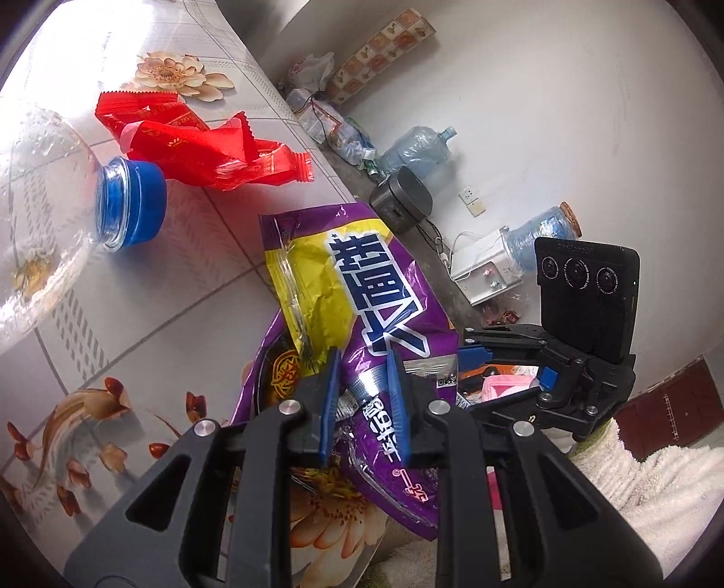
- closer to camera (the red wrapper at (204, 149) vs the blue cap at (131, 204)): The blue cap.
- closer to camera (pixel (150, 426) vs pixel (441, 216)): Pixel (150, 426).
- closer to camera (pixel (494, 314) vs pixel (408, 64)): Pixel (408, 64).
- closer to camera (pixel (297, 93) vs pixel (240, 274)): Pixel (240, 274).
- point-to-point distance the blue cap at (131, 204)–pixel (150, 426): 71 millimeters.
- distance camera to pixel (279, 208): 147 millimeters.
